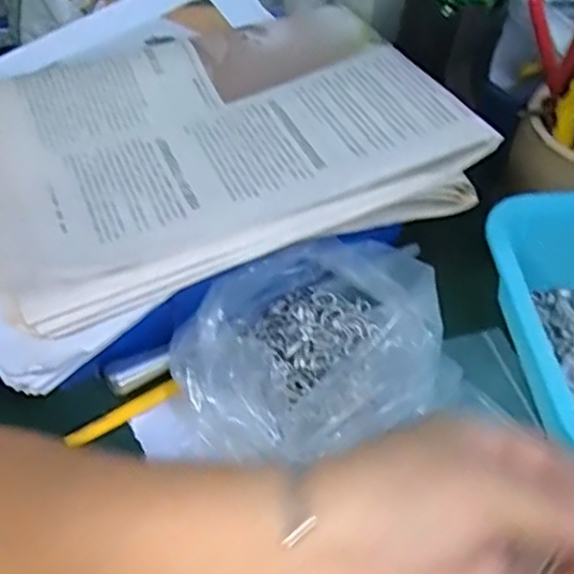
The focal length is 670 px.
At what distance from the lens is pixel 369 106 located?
40.9 cm

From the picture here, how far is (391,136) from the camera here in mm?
391

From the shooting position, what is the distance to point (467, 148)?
15.14 inches

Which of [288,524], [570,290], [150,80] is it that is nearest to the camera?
[288,524]

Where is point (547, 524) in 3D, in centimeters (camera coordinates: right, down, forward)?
(8.6, 7.9, 22.7)

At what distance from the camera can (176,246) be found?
348mm

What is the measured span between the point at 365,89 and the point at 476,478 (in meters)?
0.269

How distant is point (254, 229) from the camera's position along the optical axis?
0.358 metres

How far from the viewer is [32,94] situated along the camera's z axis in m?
0.415

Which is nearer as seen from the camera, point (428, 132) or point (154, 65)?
point (428, 132)

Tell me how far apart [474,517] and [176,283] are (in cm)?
18.6

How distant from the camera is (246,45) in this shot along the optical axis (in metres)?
0.466

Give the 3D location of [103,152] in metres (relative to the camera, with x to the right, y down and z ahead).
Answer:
(-0.109, -0.080, 0.397)

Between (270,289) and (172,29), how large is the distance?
20.6 cm

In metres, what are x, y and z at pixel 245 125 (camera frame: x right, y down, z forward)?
(-0.026, -0.098, 0.412)

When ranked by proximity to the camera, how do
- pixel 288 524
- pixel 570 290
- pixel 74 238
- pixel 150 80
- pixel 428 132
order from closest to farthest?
pixel 288 524 < pixel 74 238 < pixel 428 132 < pixel 150 80 < pixel 570 290

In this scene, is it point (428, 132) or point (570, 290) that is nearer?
point (428, 132)

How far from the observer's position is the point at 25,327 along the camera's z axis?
32.4cm

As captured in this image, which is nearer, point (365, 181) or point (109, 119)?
point (365, 181)

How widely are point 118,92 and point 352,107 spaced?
14.8 centimetres

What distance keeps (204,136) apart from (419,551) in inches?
10.77

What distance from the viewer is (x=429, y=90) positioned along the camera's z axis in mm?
414

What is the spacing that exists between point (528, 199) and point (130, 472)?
313mm
